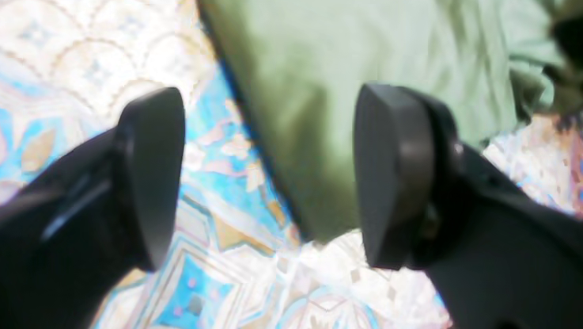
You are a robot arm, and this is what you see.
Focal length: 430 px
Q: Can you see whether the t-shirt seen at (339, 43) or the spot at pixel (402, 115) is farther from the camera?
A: The t-shirt seen at (339, 43), it's more distant.
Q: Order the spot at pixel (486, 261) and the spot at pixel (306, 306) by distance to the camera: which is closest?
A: That would be the spot at pixel (486, 261).
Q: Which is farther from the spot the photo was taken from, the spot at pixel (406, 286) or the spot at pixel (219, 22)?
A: The spot at pixel (406, 286) sits farther back.
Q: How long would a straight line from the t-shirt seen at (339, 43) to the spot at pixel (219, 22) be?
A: About 70 millimetres, straight-line.
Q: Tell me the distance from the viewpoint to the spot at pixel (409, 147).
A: Somewhere near 81 millimetres.
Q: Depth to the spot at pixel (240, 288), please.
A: The spot at pixel (240, 288) sits about 215 millimetres away.
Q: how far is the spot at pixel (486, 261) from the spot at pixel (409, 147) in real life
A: Around 24 millimetres.
